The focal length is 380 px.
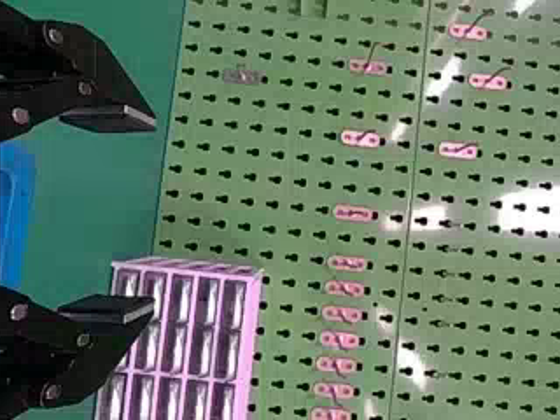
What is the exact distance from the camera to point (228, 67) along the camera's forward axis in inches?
30.55

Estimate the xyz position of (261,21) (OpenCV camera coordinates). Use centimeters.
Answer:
(-3.6, -38.4, 77.6)

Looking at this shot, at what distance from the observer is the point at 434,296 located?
735 mm

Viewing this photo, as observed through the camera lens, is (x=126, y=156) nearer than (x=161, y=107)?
Yes

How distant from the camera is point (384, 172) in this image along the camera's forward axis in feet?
2.44

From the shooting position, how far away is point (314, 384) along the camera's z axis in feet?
2.40

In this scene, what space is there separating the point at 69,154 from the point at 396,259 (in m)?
0.57

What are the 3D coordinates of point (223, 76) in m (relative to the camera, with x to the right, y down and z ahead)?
(-0.113, -0.270, 0.775)

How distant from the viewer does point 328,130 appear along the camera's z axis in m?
0.76

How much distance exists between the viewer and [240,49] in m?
0.78

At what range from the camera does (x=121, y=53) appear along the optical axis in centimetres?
56.8

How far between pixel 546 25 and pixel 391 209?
0.51 m

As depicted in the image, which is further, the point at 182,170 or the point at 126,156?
the point at 182,170

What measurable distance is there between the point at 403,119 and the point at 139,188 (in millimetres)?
528

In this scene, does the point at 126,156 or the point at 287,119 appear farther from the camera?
the point at 287,119

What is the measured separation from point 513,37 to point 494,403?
0.75 meters

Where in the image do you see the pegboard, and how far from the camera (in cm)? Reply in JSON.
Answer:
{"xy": [294, 175], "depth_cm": 75.5}

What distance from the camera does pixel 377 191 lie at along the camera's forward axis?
764 mm
